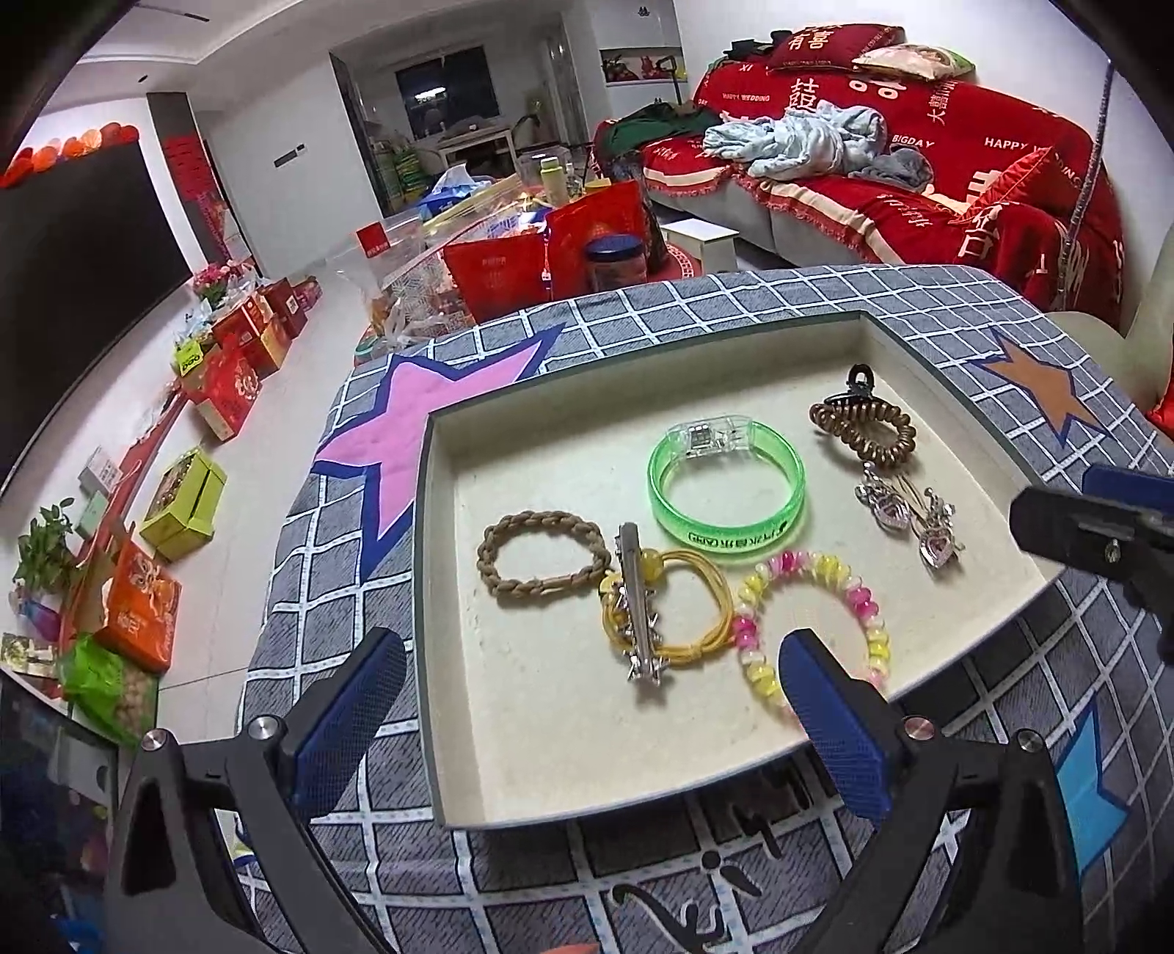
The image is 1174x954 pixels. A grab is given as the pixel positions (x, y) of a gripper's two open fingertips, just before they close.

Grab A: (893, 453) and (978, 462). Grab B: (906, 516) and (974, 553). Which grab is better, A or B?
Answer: B

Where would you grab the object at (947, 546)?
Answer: [[902, 539], [959, 522]]

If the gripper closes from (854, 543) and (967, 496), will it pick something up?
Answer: No

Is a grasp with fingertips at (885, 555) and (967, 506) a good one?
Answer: No

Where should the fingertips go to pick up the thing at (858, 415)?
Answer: [[787, 432], [928, 456]]

